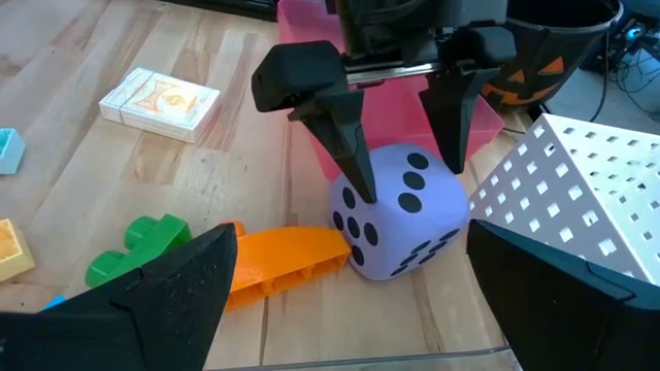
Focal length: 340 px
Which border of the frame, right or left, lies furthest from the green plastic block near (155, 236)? right
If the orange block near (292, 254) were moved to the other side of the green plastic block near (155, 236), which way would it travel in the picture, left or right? left
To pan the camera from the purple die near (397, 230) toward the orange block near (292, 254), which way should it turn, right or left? left
